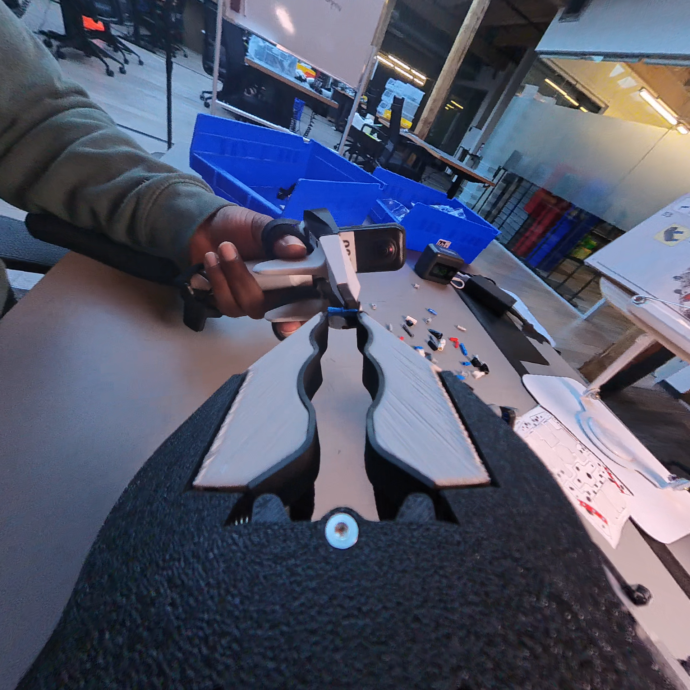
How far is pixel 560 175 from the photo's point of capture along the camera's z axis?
161.64 inches

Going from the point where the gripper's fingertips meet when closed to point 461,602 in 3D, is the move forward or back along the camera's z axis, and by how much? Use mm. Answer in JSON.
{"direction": "back", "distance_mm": 109}

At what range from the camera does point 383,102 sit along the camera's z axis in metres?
4.794

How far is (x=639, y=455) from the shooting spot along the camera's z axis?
40.1 cm

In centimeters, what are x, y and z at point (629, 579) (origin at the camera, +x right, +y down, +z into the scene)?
(25.2, 20.8, 25.7)

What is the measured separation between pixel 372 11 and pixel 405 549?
2770 mm

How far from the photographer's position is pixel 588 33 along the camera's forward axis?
12.308 feet

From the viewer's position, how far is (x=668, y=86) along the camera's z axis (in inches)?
128.21

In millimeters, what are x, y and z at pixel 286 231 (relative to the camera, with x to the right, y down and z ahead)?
(-39, -76, 193)

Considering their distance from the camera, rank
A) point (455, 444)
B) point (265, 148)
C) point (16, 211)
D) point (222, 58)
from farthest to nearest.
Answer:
1. point (222, 58)
2. point (16, 211)
3. point (265, 148)
4. point (455, 444)

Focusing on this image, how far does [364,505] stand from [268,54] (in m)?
3.191

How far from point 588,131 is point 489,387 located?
17.663 feet

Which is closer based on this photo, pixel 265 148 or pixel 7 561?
pixel 7 561

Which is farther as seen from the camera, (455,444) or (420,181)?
(420,181)

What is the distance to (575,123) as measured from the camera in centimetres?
396.1

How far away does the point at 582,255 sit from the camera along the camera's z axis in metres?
4.150

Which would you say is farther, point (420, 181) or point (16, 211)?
point (420, 181)

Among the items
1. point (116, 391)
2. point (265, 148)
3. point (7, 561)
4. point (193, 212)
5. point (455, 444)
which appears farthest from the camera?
point (265, 148)

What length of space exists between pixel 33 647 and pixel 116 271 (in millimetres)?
277

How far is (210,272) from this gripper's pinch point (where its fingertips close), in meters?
0.126

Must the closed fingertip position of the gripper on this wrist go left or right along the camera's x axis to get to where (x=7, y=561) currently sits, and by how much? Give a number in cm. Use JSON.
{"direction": "left", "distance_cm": 15.8}

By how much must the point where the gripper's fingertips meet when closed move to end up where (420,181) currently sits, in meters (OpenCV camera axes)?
(0.943, -2.037, 3.475)

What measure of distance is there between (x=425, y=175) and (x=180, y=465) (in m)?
5.517

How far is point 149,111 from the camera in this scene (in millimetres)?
2786

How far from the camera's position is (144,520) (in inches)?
2.23

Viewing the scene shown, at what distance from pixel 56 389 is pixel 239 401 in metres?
0.197

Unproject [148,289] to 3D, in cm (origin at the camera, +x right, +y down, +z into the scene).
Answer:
(-19.6, -5.5, 28.8)
